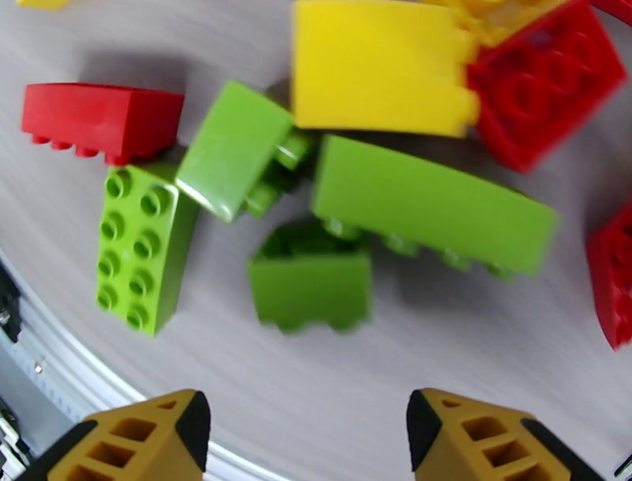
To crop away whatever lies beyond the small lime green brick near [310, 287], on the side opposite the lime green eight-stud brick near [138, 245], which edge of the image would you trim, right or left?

Right.

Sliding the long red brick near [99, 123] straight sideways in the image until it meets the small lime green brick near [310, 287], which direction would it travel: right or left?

Right.

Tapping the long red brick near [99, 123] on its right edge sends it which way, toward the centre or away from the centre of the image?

Away from the centre.

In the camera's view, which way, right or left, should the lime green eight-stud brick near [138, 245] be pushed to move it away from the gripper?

Left.

